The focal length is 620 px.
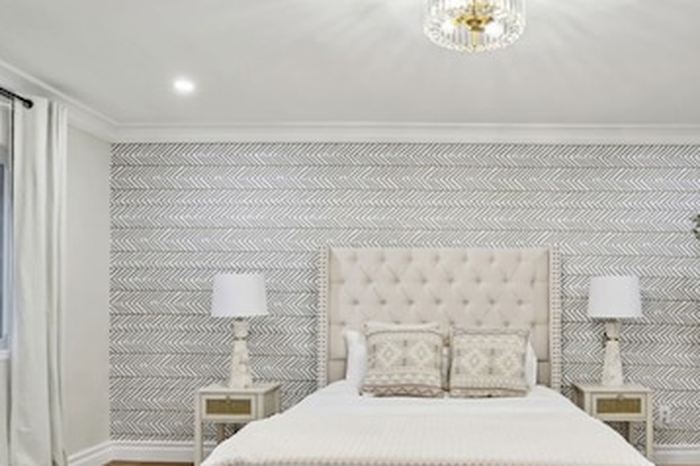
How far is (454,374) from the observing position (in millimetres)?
3797

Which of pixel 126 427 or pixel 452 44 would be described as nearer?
pixel 452 44

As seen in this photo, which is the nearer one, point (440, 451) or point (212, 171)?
point (440, 451)

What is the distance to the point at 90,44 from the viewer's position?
352 cm

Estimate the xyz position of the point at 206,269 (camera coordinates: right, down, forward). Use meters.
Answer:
(-1.06, 0.30, 4.87)

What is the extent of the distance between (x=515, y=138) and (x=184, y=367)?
3.03 meters

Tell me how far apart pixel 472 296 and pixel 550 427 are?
186 centimetres

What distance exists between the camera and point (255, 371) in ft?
15.5

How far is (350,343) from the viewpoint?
170 inches

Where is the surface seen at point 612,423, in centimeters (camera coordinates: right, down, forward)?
(193, 139, 419)

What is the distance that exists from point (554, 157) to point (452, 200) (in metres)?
0.83

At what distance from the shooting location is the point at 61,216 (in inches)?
168

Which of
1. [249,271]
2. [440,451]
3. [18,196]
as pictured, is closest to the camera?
[440,451]

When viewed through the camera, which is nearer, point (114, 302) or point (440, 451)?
point (440, 451)

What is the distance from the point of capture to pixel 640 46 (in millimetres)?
3078

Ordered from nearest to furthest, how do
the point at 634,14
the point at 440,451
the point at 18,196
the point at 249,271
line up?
the point at 440,451
the point at 634,14
the point at 18,196
the point at 249,271

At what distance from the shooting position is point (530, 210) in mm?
4555

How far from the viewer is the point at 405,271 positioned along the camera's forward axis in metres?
4.53

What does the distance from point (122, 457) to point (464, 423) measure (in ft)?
10.3

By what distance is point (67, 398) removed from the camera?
4.43 m

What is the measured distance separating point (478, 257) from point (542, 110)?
43.8 inches

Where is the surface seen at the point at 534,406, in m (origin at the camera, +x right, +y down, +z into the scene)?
(1.03, 0.96, 3.25)

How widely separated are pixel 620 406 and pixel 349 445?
2.36 m
